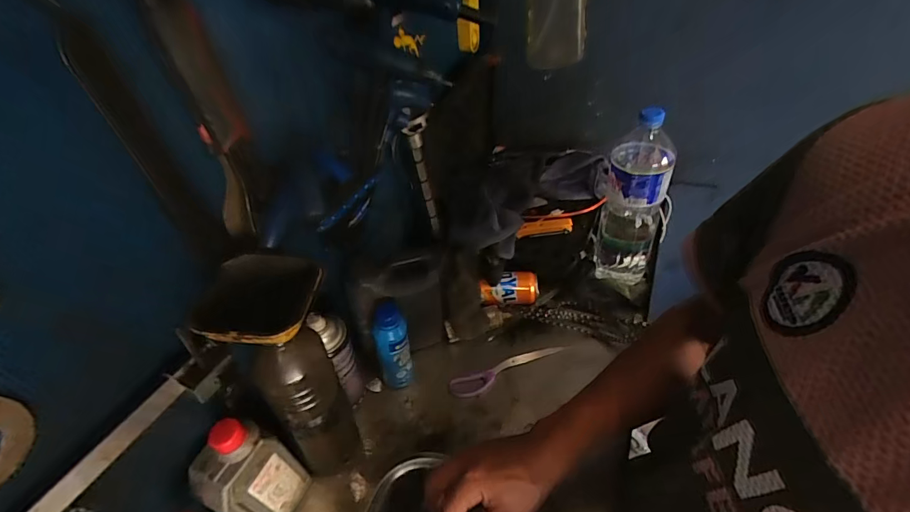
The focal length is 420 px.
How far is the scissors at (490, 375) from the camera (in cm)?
64.5
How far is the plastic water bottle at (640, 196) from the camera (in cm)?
66.9
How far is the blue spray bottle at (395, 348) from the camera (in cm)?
60.1
